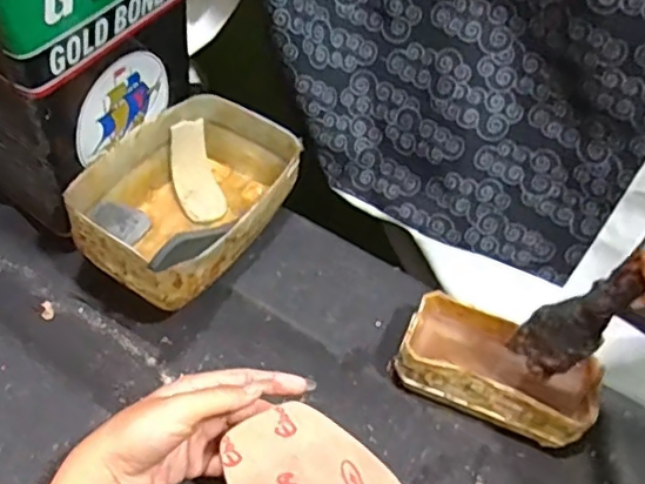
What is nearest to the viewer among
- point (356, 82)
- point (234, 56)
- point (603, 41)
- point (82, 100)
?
point (82, 100)

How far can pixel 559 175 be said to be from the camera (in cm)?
60.0

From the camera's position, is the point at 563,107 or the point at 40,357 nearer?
the point at 40,357

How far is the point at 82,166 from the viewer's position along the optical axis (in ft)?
1.610

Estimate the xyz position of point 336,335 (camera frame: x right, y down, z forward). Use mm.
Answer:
(9, 72, 517)

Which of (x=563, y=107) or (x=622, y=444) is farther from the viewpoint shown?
(x=563, y=107)

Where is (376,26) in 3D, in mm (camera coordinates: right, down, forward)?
(45, -191, 621)

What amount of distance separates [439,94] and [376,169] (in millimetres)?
93

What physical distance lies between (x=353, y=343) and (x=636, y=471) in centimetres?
20.2

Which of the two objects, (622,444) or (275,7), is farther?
(275,7)

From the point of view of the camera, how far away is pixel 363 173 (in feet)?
2.186

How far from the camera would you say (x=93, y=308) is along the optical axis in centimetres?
54.2

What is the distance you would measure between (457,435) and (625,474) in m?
0.109

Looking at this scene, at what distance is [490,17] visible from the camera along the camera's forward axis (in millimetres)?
576

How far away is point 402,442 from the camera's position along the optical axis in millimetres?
484

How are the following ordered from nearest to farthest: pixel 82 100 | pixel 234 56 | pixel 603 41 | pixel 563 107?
pixel 82 100
pixel 603 41
pixel 563 107
pixel 234 56

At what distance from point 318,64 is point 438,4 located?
10.9cm

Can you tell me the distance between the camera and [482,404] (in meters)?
0.467

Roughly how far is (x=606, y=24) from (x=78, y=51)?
14.45 inches

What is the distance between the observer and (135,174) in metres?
0.553

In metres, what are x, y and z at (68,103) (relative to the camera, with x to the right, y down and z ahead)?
(-0.179, -0.098, 0.455)

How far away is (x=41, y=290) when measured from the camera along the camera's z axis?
1.777 ft

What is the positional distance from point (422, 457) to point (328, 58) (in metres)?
0.354
